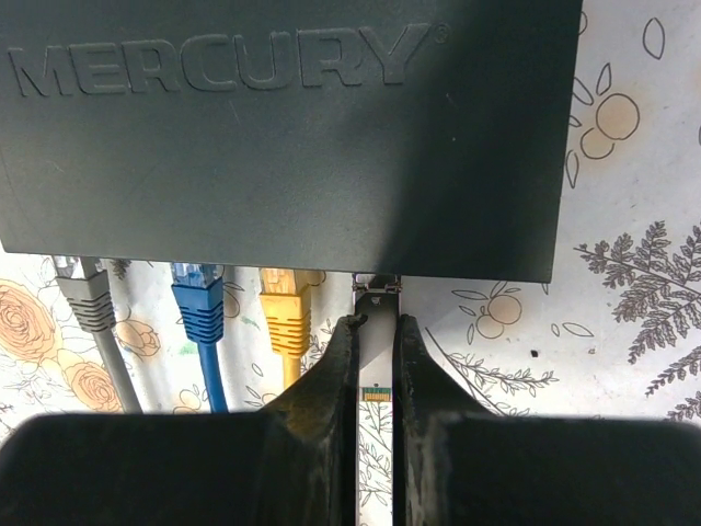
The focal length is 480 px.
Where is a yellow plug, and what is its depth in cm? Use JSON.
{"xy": [287, 290], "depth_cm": 13.9}
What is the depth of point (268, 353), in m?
0.170
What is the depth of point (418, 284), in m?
0.145
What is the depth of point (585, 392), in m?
0.148
